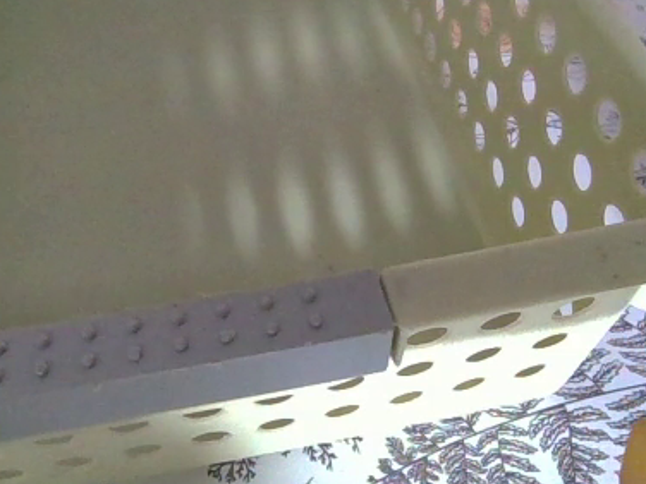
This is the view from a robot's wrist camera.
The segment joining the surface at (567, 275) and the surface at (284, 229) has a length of four inches.
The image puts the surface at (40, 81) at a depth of ten inches.
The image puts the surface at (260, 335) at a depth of four inches.
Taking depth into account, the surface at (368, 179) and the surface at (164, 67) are four inches apart.
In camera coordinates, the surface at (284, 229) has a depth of eight inches.
